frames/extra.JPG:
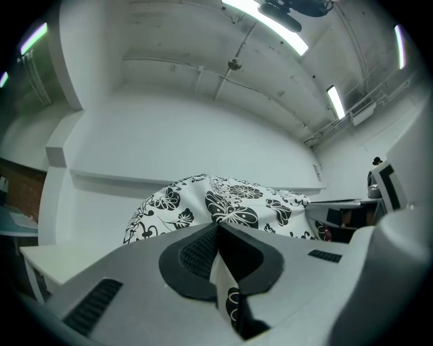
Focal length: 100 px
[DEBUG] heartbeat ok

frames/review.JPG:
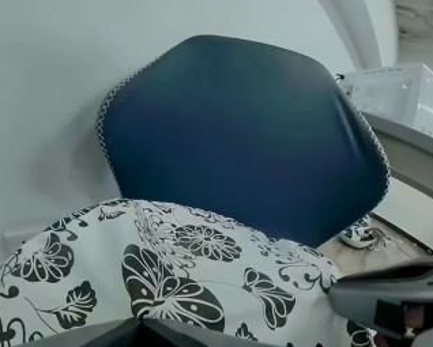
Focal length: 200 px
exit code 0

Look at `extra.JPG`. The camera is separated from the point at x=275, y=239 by 6.6 cm.
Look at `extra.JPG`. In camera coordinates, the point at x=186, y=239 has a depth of 6.9 cm.
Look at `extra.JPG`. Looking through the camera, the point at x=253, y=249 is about 5.9 cm away.
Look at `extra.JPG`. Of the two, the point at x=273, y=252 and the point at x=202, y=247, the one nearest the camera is the point at x=273, y=252.
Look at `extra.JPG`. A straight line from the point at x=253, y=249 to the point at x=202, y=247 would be 4.1 cm long.
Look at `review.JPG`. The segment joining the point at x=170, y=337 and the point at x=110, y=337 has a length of 2.6 cm.
